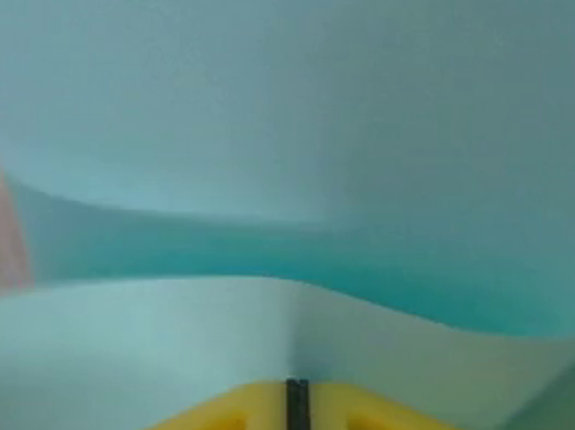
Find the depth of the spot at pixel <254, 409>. Around 0.086 meters
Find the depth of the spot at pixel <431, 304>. Around 0.086 meters
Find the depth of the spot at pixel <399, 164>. Around 0.081 meters
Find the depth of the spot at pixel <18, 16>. Around 0.109 meters
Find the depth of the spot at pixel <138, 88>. Around 0.100 meters
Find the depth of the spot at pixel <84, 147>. Around 0.112 meters
